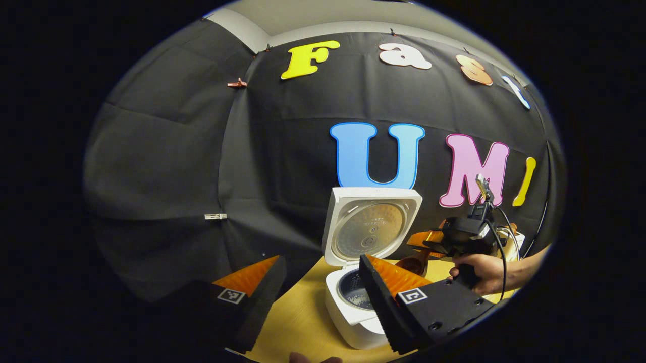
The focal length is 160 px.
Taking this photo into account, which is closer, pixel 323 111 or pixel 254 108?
pixel 323 111

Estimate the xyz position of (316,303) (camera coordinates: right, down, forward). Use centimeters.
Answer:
(-1.9, 41.5, 37.4)

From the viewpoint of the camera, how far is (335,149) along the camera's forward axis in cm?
56.6

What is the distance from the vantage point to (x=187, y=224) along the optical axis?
0.446 metres

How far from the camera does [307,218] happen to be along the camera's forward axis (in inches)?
26.51

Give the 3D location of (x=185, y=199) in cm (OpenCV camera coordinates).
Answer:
(-51.9, 6.1, 45.2)

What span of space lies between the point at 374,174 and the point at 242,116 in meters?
0.661

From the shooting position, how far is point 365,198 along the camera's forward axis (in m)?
0.302

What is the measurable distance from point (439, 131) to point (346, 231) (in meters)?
0.493

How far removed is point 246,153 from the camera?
666 millimetres

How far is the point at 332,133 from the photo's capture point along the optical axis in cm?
55.4

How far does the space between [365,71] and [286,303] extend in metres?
0.984

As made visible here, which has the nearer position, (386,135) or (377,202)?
(377,202)

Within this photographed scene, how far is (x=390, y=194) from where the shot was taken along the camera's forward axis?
320 millimetres

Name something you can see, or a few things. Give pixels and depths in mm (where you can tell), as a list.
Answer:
- wooden table [298,322]
- dark inner pot [353,292]: 370 mm
- white rice cooker [353,315]

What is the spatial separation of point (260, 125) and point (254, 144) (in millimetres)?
103

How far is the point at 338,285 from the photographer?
304 millimetres

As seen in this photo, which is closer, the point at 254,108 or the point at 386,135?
the point at 386,135
